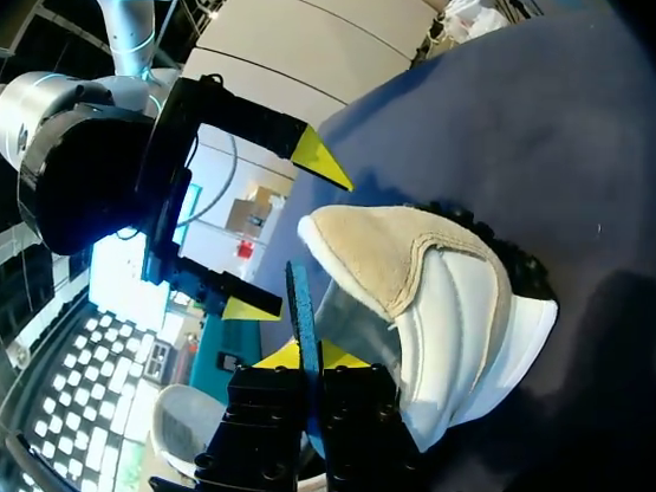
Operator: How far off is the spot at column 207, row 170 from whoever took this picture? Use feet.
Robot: Approx. 6.3 feet
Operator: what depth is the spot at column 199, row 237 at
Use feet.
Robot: Approx. 7.3 feet
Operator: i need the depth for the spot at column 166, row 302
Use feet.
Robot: Approx. 4.4 feet
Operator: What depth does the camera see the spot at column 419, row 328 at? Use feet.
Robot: Approx. 0.2 feet
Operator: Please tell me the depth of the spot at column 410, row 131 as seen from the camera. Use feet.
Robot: Approx. 0.9 feet
